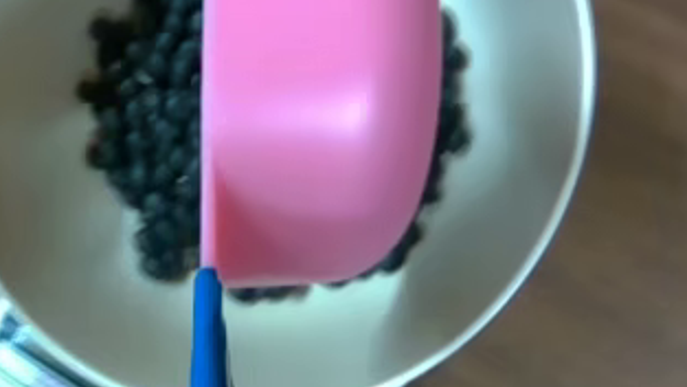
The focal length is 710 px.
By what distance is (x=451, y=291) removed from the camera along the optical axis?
0.195 m

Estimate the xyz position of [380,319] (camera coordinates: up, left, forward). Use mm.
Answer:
(-37, -10, 211)

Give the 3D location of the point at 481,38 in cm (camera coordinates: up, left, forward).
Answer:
(4.6, -4.0, 22.4)

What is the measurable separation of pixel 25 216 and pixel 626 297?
20.5cm

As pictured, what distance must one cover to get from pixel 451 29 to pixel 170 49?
8.8 centimetres

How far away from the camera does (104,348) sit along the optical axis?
0.188 metres

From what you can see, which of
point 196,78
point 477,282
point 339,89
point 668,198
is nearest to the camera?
point 339,89

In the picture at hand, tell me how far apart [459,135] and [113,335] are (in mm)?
122

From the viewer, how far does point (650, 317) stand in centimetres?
26.7

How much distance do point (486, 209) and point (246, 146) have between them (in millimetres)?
109

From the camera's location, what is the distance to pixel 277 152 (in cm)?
11.4

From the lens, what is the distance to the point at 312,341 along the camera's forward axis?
0.209 meters

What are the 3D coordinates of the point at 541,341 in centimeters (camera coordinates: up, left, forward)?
(-5.3, -6.9, 26.9)

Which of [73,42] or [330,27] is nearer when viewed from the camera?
[330,27]

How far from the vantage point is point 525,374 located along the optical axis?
270mm

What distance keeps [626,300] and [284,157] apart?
0.191m

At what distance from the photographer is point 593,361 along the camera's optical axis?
26.8 cm

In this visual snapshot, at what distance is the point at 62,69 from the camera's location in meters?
0.224

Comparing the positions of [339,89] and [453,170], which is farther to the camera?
[453,170]

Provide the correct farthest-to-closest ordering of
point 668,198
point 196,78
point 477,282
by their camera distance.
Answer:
point 668,198 > point 196,78 > point 477,282

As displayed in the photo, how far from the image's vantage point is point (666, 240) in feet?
0.874

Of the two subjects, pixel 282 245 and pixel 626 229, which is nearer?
pixel 282 245

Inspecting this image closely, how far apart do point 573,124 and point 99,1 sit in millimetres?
151
